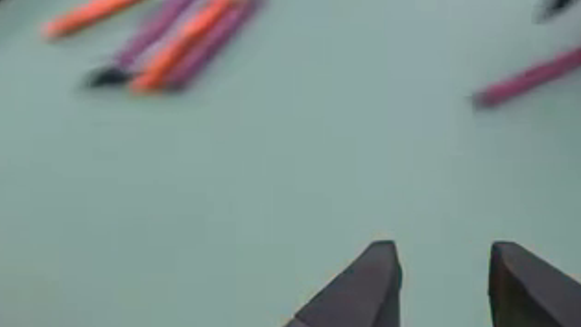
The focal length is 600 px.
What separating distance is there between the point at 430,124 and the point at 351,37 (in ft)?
0.265

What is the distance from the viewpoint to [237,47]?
352 mm

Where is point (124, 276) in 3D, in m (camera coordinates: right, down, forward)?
(-0.068, 0.047, 0.264)

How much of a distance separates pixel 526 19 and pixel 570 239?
0.159 meters

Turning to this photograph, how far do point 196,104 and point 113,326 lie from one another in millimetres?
124

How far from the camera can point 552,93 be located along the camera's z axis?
1.022ft

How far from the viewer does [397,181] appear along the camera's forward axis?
0.282 metres

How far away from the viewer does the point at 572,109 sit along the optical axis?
0.991ft

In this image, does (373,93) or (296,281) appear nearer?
(296,281)

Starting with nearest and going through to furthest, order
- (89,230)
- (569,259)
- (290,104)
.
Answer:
(569,259), (89,230), (290,104)

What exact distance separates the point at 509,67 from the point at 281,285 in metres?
0.181

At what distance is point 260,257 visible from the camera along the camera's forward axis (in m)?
0.263

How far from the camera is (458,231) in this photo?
26.1 centimetres

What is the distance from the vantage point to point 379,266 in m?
0.093

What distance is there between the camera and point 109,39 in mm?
364

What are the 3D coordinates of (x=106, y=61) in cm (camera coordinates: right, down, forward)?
(-10.0, -5.6, 35.3)

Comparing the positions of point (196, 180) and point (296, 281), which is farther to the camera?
point (196, 180)

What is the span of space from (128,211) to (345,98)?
0.121 meters

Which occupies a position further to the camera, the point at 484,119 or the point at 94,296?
the point at 484,119

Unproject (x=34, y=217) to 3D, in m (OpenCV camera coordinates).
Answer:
(-0.112, 0.024, 0.287)

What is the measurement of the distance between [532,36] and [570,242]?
0.479 feet

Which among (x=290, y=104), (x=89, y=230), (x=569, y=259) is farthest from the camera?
(x=290, y=104)

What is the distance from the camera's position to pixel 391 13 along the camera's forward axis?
36.3 centimetres
